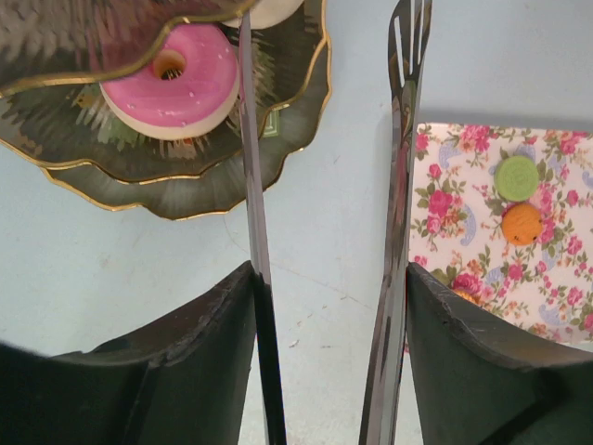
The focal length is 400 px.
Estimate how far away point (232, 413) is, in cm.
10.8
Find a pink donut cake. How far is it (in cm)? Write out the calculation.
Position in the image: (174, 100)
Opposite edges: (130, 126), (232, 49)
Apparent size = sqrt((232 - 130)^2 + (126 - 49)^2) = 128 px
Actual size: about 6.4 cm
Distance = focal length * actual size / apparent size = 400 * 6.4 / 128 = 20.0 cm
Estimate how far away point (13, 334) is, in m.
0.322
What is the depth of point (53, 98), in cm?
20.6
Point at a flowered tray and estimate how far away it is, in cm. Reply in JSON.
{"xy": [567, 286], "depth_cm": 41.4}
